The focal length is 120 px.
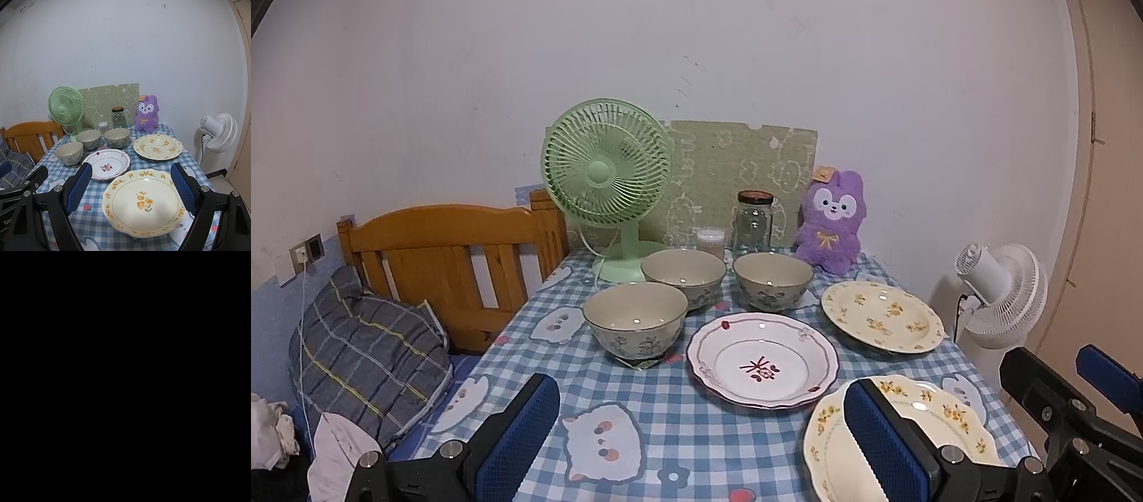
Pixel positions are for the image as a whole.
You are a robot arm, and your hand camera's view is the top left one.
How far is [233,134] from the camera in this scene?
48.9cm

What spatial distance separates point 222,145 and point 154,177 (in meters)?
0.539

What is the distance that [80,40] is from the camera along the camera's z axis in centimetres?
59.7

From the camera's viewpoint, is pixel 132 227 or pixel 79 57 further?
pixel 79 57

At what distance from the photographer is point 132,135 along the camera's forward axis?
653 millimetres

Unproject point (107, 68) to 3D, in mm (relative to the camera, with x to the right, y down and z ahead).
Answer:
(-117, -356, 676)

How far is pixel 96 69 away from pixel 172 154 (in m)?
0.643

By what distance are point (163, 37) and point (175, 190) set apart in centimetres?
82.8

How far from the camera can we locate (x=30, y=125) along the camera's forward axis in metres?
0.767

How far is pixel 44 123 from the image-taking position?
758mm

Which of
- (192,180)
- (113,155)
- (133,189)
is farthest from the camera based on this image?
(113,155)

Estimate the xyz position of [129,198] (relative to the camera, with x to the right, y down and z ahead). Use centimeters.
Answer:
(0.9, 19.4, 27.3)

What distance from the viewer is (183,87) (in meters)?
0.706

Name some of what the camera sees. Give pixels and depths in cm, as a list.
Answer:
- white floor fan (219, 131): 58.7 cm

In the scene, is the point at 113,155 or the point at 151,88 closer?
the point at 113,155

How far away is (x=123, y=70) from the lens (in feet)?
2.230

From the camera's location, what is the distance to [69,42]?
59.5cm

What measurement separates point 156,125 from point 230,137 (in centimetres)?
49.7
